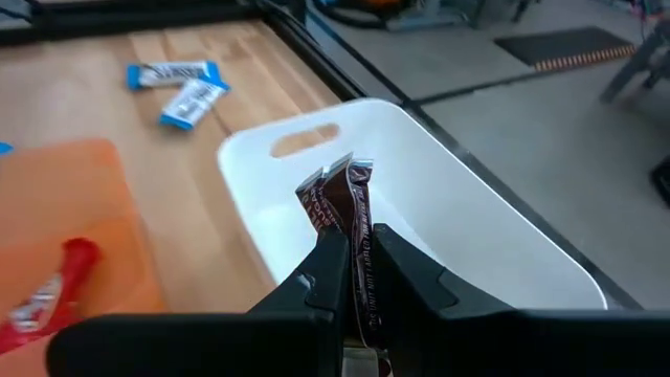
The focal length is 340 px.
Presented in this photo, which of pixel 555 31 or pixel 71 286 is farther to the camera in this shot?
pixel 555 31

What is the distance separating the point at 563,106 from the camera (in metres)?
2.214

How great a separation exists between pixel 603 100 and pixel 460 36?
1.128 metres

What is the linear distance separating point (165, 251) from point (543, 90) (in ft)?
8.870

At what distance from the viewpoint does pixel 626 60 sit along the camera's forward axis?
110.60 inches

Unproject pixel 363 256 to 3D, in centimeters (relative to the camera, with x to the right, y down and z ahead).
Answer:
(0.9, 2.0, 9.9)

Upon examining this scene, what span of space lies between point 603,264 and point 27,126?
70.87 inches

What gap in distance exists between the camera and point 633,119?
2211mm

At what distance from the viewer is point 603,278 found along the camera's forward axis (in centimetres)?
133.1

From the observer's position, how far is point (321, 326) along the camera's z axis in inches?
1.39

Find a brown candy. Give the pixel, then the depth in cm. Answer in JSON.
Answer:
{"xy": [345, 215], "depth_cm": 10.6}

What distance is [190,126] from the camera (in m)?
0.317

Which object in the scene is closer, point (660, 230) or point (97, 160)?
point (97, 160)

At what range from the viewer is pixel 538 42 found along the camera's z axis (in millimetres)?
2858

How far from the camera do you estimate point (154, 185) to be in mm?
277

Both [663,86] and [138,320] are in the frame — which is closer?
[138,320]

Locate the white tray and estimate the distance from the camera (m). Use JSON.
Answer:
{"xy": [492, 251], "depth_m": 0.219}

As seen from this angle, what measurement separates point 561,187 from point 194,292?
189.7 cm

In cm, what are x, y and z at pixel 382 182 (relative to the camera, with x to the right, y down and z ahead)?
(4.2, -0.3, 29.3)
